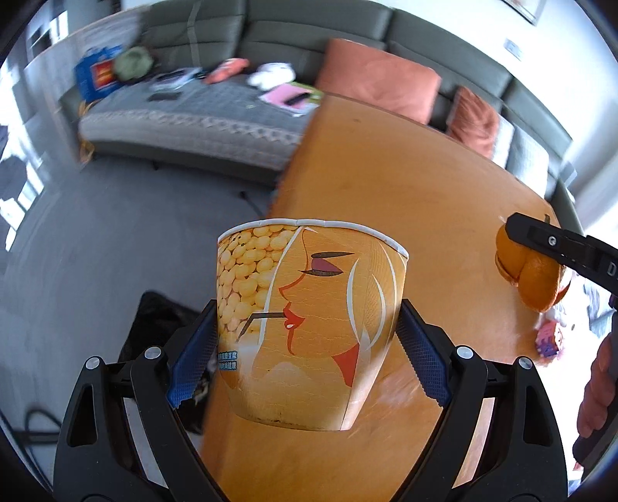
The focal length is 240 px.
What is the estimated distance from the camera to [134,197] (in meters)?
0.99

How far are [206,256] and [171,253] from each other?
0.16m

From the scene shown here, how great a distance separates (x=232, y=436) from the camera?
0.434 ft

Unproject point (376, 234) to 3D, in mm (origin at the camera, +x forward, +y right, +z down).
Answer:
(103, 30, -5)

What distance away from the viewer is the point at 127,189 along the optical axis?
3.312 feet

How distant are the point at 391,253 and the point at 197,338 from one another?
0.299ft

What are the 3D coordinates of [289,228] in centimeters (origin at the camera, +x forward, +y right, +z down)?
(10.1, -0.9, -0.8)

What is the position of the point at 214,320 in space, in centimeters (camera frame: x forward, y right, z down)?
(10.0, -4.4, 3.4)

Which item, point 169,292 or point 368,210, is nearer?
point 368,210

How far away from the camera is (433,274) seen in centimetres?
23.7

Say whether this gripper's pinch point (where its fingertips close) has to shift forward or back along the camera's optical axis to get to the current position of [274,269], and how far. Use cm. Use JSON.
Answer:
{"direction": "back", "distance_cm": 3.7}

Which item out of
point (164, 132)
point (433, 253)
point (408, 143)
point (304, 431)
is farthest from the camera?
point (164, 132)

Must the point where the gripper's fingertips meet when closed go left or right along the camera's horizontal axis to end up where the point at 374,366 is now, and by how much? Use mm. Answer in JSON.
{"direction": "right", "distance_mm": 27}

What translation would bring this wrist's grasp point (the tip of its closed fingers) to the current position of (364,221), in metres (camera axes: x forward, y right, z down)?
(0.124, 0.059, -0.062)

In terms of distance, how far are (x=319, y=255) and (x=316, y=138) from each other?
0.895 feet

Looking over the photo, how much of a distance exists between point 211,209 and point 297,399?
108.7 cm

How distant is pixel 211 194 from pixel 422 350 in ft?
3.82

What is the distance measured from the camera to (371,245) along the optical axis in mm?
100

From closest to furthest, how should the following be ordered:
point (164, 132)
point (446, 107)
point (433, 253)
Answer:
point (433, 253) < point (164, 132) < point (446, 107)

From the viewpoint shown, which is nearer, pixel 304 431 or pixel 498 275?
pixel 304 431

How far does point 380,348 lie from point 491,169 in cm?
54.8

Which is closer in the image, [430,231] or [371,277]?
[371,277]

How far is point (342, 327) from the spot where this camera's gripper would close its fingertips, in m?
0.05

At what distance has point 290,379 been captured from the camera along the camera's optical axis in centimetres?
7.8

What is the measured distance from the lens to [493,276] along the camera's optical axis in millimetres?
253

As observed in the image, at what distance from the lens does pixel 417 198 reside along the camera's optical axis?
0.956ft

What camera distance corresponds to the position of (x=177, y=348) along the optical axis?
72 millimetres
